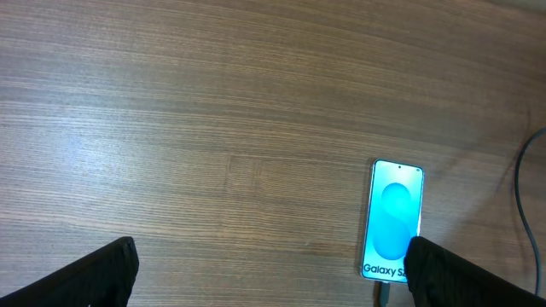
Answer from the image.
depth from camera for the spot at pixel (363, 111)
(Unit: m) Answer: 0.362 m
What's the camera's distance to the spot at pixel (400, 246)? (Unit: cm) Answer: 34.1 cm
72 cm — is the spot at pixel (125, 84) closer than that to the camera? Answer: yes
